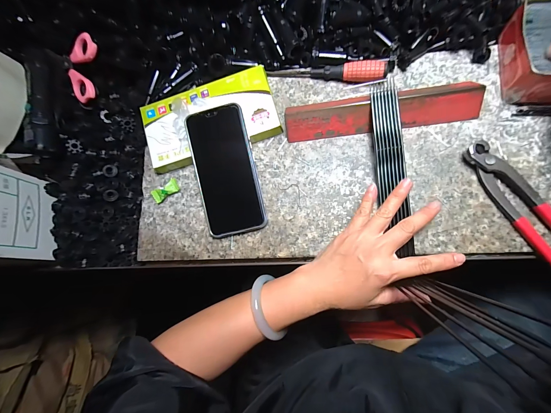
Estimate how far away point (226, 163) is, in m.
0.324
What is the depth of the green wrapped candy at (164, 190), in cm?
35.1
